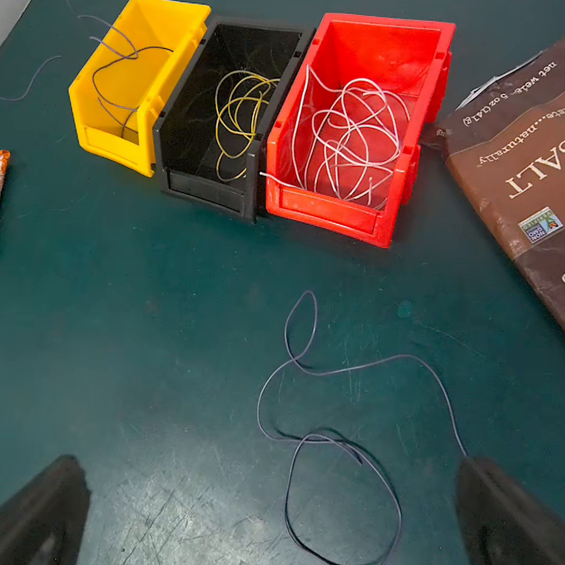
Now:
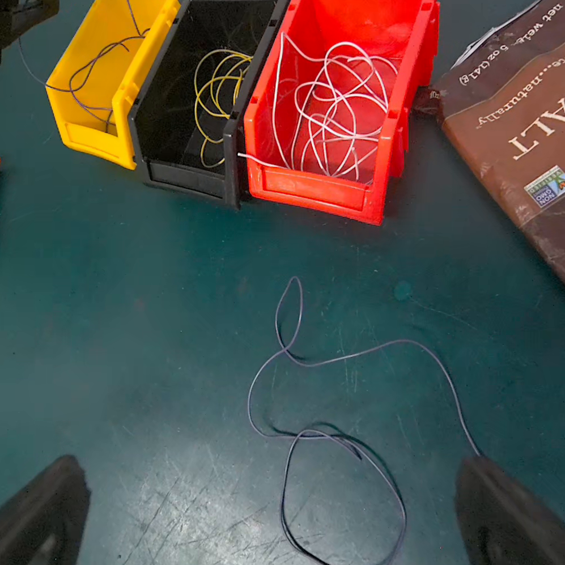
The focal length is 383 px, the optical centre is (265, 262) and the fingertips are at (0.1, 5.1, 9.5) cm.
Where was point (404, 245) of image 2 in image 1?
[408, 267]
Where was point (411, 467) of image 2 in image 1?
[408, 472]
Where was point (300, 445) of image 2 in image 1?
[304, 448]
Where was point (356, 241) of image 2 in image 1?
[363, 260]
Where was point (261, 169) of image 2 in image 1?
[279, 188]
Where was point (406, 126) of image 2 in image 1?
[417, 161]
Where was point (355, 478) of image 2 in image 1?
[356, 481]
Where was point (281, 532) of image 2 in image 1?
[284, 529]
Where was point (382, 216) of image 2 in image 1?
[390, 240]
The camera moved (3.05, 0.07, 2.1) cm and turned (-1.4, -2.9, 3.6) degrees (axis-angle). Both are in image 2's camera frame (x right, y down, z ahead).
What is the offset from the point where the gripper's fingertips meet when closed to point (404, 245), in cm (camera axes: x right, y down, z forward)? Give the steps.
In image 1: (408, 267)
Lens distortion: small
With the camera's turn undone = (408, 267) rotated by (1.4, 2.9, -3.6) degrees = (430, 248)
Shift in x = 430 − 404 = 26 px
Pixels from centre = 430 − 265 = 165 px
Depth = (focal length × move right − pixels from centre × move ahead) / shift = (383 × 3.05 − 165 × 2.1) / 26 = (1168.15 − 346.5) / 26 = 821.65 / 26 = 31.6 cm
Right of the camera = (x − centre x) × depth / focal length = (404 − 265) × 31.6 / 383 = 11.5 cm
Down from the camera = (y − centre y) × depth / focal length = (245 − 262) × 31.6 / 383 = -1.4 cm
Offset = (right, down, depth) − fingertips = (11.5, -1.4, 31.6) − (0.1, 5.1, 9.5) = (11.4, -6.5, 22.1) cm
Would closing now pinch that exact spot? no
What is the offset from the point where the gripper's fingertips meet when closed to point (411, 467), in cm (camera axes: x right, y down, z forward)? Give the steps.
In image 1: (408, 472)
Lens distortion: small
With the camera's turn undone = (408, 472) rotated by (1.4, 2.9, -3.6) degrees = (441, 454)
Shift in x = 441 − 411 = 30 px
Pixels from centre = 441 − 265 = 176 px
Depth = (focal length × move right − pixels from centre × move ahead) / shift = (383 × 3.05 − 176 × 2.1) / 30 = (1168.15 − 369.6) / 30 = 798.55 / 30 = 26.6 cm
Right of the camera ≈ 10.2 cm
Down from the camera ≈ 13.3 cm
Offset = (right, down, depth) − fingertips = (10.2, 13.3, 26.6) − (0.1, 5.1, 9.5) = (10.1, 8.2, 17.1) cm
Would closing now pinch that exact spot? no
